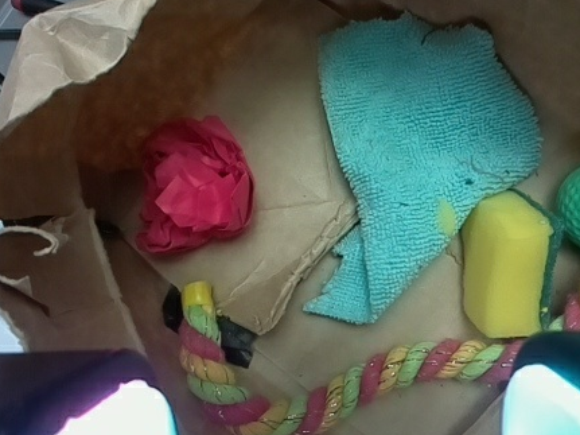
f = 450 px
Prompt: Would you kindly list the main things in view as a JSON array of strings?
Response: ["turquoise cloth", "crumpled pinkish-red paper", "yellow and green sponge", "multicoloured rope", "green round object", "brown paper bag"]

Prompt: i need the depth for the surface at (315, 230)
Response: 8.2 inches

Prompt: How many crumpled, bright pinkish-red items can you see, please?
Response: Just one

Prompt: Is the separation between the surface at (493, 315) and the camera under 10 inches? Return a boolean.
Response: true

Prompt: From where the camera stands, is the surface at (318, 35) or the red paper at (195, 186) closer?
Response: the red paper at (195, 186)

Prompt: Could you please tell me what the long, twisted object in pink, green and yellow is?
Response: A braided rope

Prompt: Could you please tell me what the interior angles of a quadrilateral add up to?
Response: The interior angles of a quadrilateral add up to 360 degrees.

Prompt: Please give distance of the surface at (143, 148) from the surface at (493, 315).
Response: 6.4 inches

